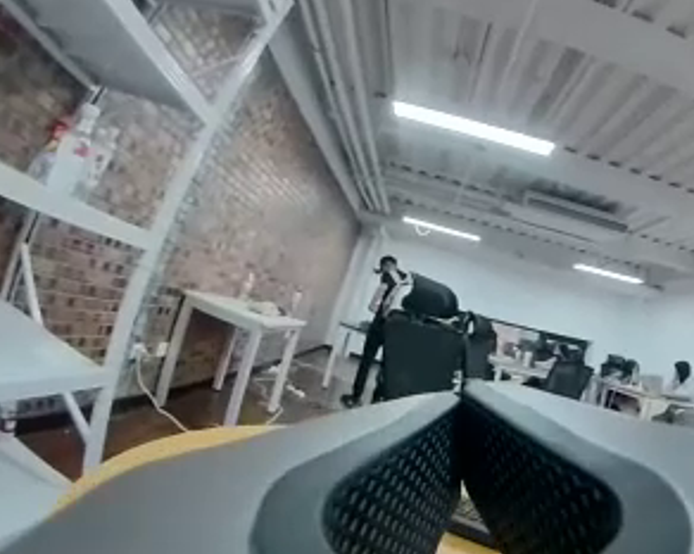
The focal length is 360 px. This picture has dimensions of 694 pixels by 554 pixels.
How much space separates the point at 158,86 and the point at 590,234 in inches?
169.29

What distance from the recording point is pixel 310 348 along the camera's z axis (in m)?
5.074

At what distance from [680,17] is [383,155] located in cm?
352.0

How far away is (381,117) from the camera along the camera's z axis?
10.981ft

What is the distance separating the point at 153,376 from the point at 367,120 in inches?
96.65

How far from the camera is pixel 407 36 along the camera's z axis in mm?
2181

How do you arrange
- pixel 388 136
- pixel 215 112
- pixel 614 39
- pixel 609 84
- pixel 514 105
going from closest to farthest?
pixel 215 112, pixel 614 39, pixel 609 84, pixel 514 105, pixel 388 136

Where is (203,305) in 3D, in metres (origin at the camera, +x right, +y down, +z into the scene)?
(-0.870, 0.181, 2.252)

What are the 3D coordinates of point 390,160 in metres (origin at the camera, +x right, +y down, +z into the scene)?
(0.514, -1.472, 4.392)

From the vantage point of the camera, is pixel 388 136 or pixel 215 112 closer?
pixel 215 112

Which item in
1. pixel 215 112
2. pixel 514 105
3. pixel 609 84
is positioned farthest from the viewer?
pixel 514 105

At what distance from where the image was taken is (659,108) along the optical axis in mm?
1694

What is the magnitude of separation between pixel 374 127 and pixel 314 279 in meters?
1.981

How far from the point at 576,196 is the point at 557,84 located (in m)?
2.004

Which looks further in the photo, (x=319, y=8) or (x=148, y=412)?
(x=148, y=412)

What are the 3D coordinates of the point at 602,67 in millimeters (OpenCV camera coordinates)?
(1583, -1351, 1653)

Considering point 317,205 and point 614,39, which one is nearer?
point 614,39

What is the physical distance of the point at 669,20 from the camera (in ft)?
3.588

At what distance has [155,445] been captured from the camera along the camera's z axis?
52.2cm

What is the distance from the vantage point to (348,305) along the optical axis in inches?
193.01

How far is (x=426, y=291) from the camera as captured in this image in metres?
1.501

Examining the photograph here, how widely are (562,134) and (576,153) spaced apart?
0.347 m

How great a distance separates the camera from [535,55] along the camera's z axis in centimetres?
184.4
